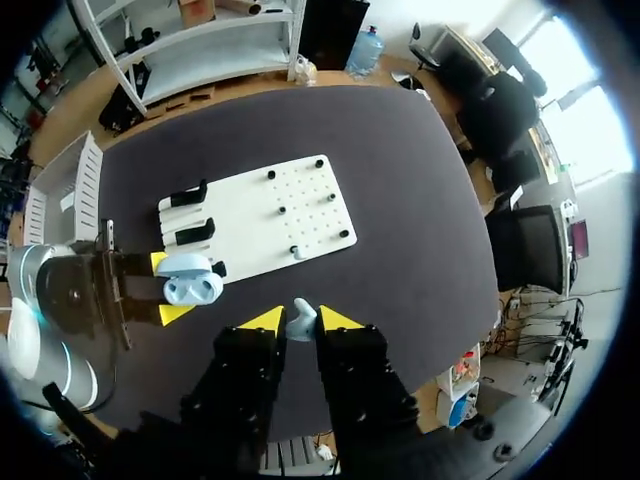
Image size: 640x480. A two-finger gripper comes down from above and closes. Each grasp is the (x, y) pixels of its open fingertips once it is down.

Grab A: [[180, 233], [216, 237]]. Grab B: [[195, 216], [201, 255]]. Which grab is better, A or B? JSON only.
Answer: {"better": "B", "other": "finger_hits_object"}

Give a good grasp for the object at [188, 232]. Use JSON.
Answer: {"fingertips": [[196, 221], [202, 249]]}

